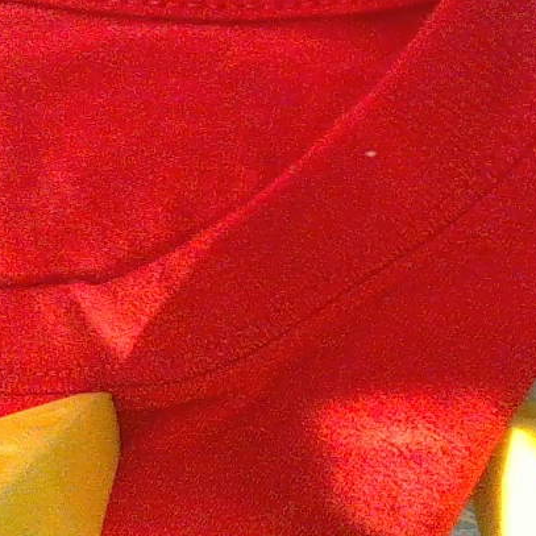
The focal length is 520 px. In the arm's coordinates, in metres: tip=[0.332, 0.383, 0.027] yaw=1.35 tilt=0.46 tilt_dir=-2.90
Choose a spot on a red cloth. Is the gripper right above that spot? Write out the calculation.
Red cloth: pixel (275, 174)
Spot straight below the gripper: (288, 415)
Offset right in the picture ~ -0.001 m
Offset up in the picture ~ 0.044 m
Picture right, in the arm's axes = (cos(yaw), sin(yaw)) = (cos(1.35), sin(1.35)) = (0.219, 0.976)
Picture up, in the arm's axes = (-sin(yaw), cos(yaw)) = (-0.976, 0.219)
Move = offset right * picture right + offset up * picture up = -0.001 * (0.219, 0.976) + 0.044 * (-0.976, 0.219) = (-0.043, 0.009) m
Goal = tip + move = (0.332, 0.383) + (-0.043, 0.009) = (0.289, 0.392) m
Length of the move = sqrt((-0.043)**2 + 0.009**2) = 0.044 m
Lined up (within 0.02 m)? 0.044 >= 0.02, so no
